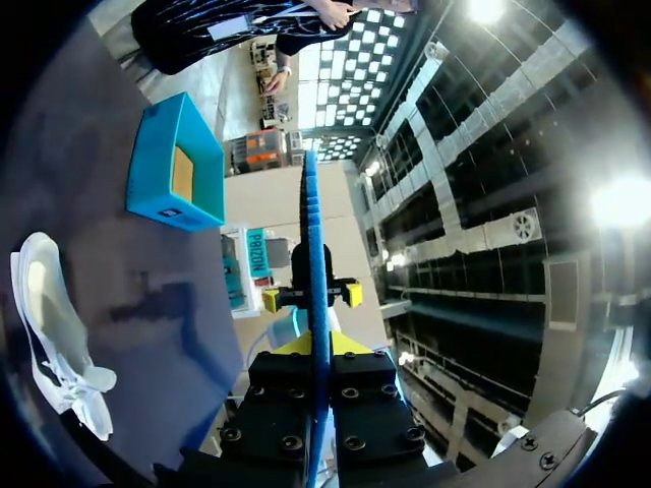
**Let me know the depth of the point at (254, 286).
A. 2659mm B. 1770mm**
B

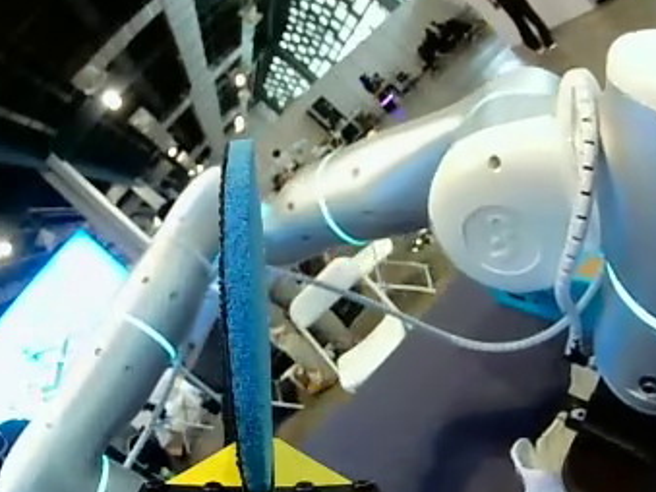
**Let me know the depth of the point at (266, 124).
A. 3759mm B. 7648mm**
B

